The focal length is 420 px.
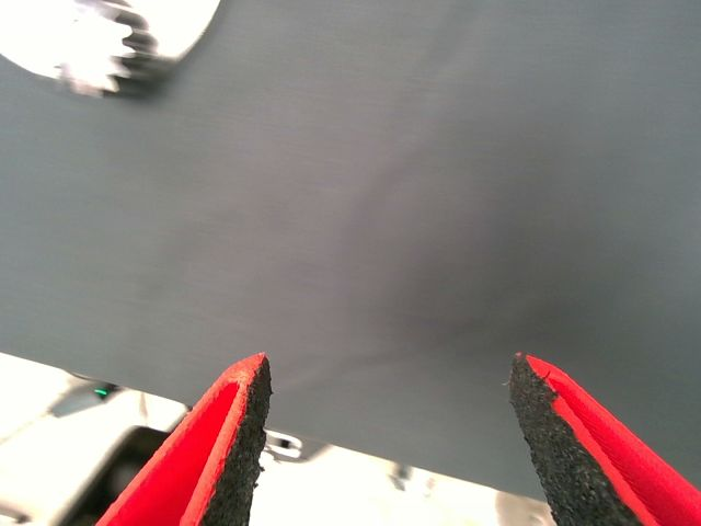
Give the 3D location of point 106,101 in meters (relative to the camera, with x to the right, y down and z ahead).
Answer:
(-0.119, -0.082, 0.202)

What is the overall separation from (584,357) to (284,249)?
0.170m

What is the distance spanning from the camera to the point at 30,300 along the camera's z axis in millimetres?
249

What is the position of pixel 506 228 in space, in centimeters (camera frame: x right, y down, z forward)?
(7.4, -2.1, 20.4)

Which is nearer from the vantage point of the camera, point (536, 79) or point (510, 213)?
point (536, 79)

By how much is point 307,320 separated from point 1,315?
19.1cm

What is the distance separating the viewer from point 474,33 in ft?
0.572

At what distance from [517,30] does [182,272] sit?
199 millimetres

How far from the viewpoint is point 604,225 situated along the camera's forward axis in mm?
199

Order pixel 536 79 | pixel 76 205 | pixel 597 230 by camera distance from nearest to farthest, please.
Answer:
pixel 536 79 < pixel 597 230 < pixel 76 205

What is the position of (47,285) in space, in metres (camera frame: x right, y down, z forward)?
(-0.178, 0.008, 0.243)

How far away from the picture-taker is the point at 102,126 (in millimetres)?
207

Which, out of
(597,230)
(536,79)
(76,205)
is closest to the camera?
(536,79)

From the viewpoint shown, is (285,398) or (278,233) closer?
(278,233)

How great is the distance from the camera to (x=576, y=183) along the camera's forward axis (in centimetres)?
19.3

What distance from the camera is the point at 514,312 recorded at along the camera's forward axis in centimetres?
22.0

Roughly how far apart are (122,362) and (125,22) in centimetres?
18.6

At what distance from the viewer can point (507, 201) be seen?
0.199 meters

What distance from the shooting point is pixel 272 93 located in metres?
0.192

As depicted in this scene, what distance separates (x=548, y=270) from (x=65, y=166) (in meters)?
0.252

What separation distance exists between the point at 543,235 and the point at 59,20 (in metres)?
0.243

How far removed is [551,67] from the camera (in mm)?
177
